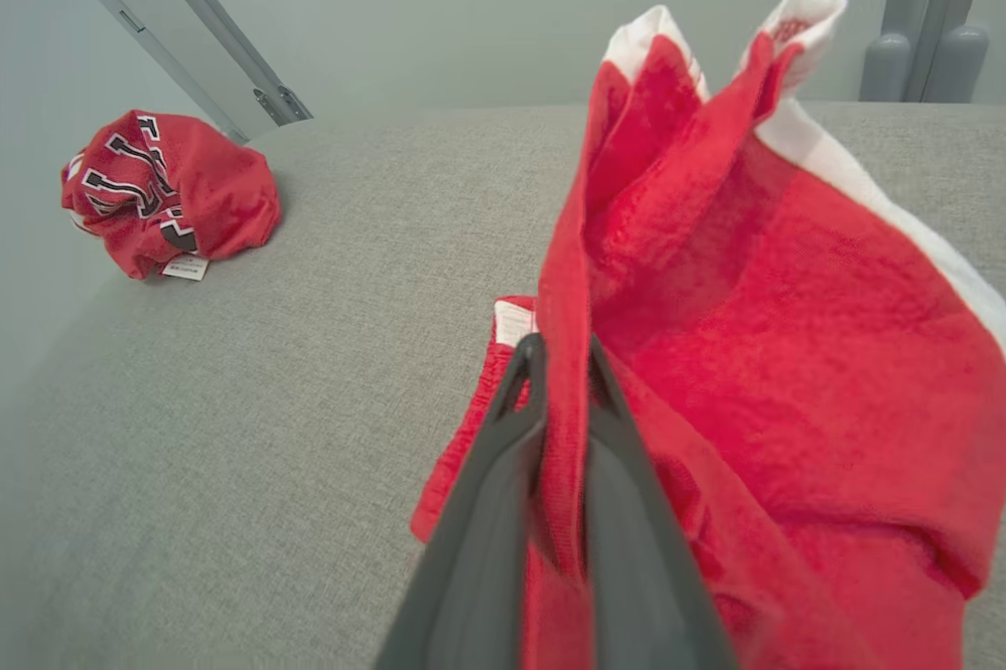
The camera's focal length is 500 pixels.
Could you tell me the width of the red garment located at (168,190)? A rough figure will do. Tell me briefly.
The red garment located at (168,190) measures 14 centimeters across.
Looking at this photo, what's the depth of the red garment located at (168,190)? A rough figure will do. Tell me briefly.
The camera is separated from the red garment located at (168,190) by 36 centimeters.
